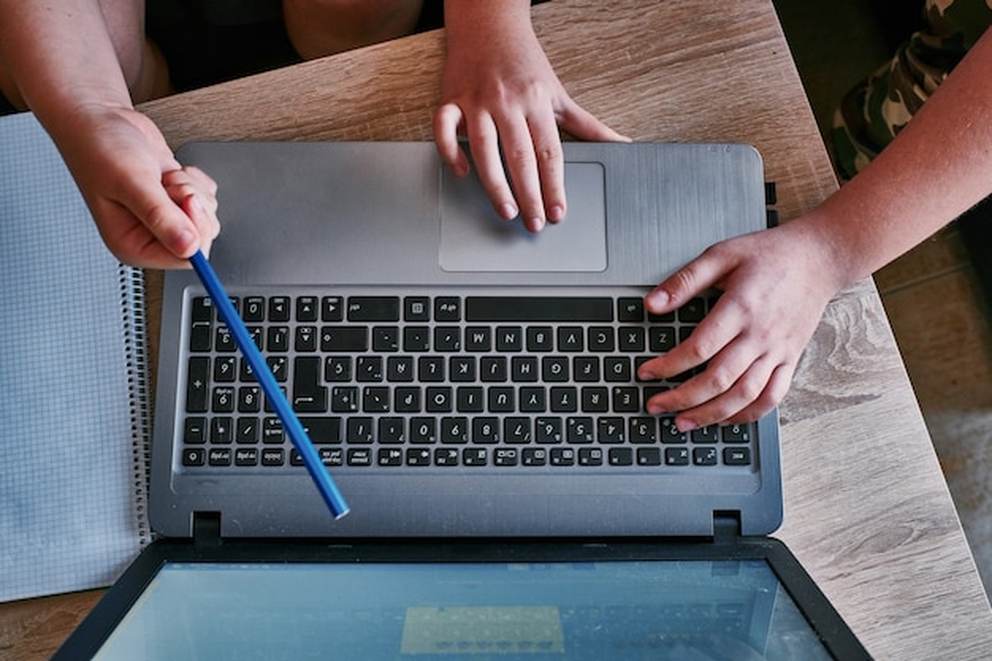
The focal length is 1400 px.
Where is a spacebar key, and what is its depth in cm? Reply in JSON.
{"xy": [539, 309], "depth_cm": 88.1}
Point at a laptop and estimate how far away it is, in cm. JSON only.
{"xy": [455, 428], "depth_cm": 86.6}
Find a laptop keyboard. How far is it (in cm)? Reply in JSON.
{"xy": [444, 385], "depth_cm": 87.2}
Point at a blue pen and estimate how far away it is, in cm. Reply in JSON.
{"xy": [270, 387], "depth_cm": 76.7}
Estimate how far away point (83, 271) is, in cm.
91.3
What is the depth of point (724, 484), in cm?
86.7
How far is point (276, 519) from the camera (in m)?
0.86
